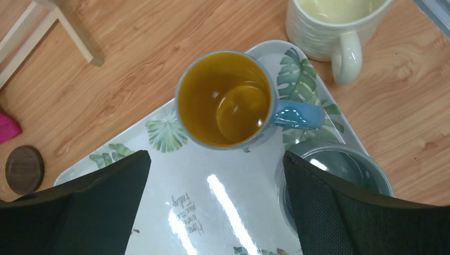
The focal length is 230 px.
find the forward offset of the leaf-patterned tray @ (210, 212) from the fingertips along the tool axis
Answer: 2.7 centimeters
Which way, and how far, should the hand shift sideways to be centered on the leaf-patterned tray?
Answer: left: 1.1 centimeters
my fingertips and the dark coaster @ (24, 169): how far apart?
Answer: 44.5 centimeters
In order to align with the cream mug @ (330, 39), should the arm translate left or right?
Answer: right
